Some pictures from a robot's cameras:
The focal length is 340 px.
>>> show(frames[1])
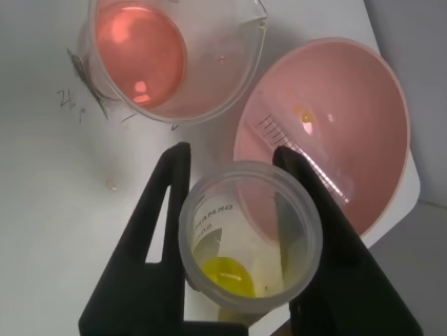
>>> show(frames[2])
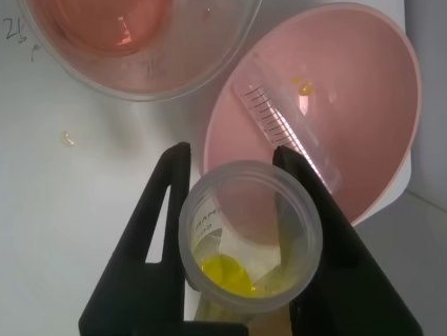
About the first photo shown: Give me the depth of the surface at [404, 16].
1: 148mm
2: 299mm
2

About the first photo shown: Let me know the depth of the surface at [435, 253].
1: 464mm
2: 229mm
1

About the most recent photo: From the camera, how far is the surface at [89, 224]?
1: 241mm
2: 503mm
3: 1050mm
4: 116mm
1

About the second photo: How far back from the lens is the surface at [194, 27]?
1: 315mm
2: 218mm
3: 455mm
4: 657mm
2

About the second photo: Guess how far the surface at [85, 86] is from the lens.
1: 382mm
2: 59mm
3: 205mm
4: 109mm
3

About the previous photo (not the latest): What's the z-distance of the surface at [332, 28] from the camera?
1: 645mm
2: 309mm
2

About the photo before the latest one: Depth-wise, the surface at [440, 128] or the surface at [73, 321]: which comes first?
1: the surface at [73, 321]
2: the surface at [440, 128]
1

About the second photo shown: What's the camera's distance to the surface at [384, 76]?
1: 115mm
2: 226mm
2

